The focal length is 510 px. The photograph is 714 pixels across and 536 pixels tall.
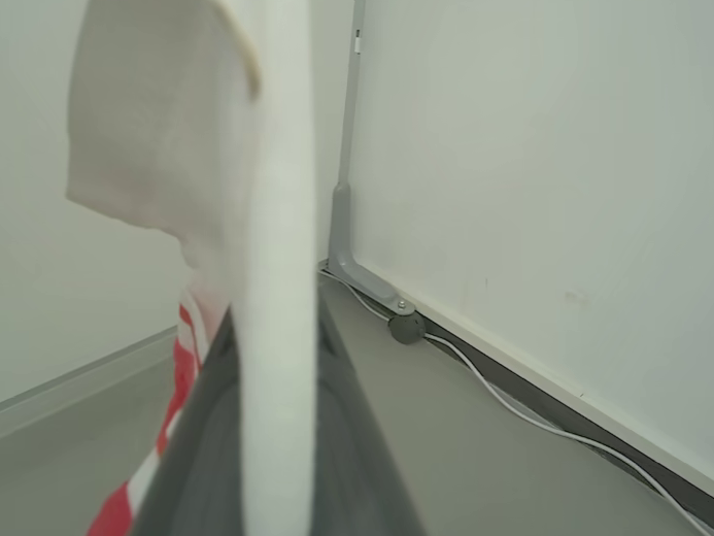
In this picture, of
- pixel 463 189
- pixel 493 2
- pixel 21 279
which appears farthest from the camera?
pixel 463 189

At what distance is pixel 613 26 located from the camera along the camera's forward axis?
1.788 ft

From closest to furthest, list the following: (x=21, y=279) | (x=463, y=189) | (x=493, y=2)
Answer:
(x=21, y=279), (x=493, y=2), (x=463, y=189)

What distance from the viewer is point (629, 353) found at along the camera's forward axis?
2.103ft

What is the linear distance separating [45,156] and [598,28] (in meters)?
0.602

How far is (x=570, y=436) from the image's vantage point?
0.727m

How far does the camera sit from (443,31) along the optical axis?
2.202 ft

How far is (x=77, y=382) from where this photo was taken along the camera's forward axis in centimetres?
63.8

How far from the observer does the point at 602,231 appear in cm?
61.9

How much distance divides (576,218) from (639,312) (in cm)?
12.0

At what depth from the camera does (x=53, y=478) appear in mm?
569

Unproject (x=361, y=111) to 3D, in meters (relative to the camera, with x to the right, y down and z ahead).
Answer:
(0.006, -0.246, 0.804)

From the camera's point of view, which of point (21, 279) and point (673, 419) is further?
point (673, 419)

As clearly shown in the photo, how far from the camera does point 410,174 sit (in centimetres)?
78.0

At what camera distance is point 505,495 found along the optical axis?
25.77 inches

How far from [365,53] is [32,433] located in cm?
70.7

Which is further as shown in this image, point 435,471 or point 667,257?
point 435,471

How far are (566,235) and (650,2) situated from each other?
0.827 ft

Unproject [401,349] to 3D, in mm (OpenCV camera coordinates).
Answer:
(66, 129, 844)

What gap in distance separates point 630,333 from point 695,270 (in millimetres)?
100

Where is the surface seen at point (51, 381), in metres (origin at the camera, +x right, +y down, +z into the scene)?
(-0.401, 0.153, 0.619)

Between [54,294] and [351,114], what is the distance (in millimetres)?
483
